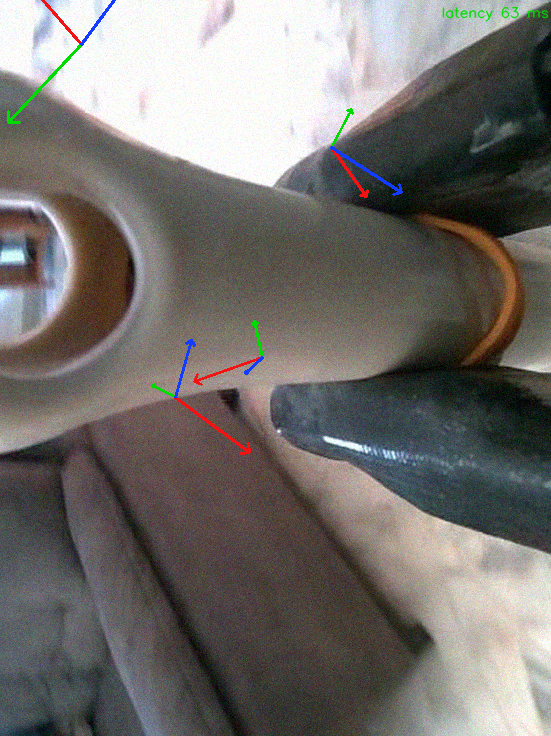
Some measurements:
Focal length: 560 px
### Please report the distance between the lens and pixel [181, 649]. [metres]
0.883

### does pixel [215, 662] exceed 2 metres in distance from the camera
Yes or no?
no

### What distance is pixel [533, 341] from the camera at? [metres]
0.084

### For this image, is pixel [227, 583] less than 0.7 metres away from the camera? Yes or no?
no

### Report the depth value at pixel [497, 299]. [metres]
0.070

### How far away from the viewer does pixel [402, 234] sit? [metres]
0.064

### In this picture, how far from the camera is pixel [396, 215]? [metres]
0.068

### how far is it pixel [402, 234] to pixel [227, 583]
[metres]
1.002

